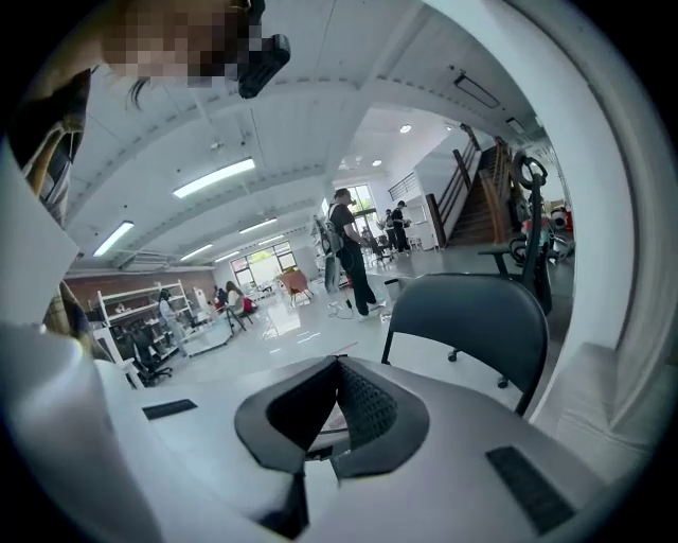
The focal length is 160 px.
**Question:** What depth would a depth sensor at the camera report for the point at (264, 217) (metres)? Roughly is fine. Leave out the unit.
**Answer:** 3.9

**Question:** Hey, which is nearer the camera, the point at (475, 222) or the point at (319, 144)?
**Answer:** point at (319, 144)

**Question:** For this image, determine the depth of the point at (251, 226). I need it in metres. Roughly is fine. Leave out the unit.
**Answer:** 3.9

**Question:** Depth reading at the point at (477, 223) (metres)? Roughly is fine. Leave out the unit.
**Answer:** 2.9

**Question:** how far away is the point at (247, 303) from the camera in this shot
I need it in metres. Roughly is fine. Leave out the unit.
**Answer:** 3.7

